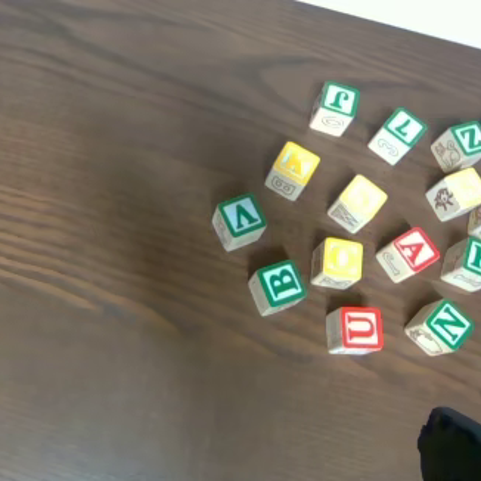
**What is the distance that the fingertips are from the yellow block @ (295,163)? I need it in cm.**
From the fingertips, the distance to the yellow block @ (295,163) comes to 32.3 cm.

**Ignoring left-right and up-down, how far ahead of the fingers along the gripper's pointing direction is the pale block @ (459,192)? I need it in cm.**
Along the tool axis, the pale block @ (459,192) sits beyond the tool tip by 30.6 cm.

**How far is the cube @ (357,204) from the end effector fingertips? I need it in cm.**
Right now, the cube @ (357,204) is 32.4 cm from the gripper tips.

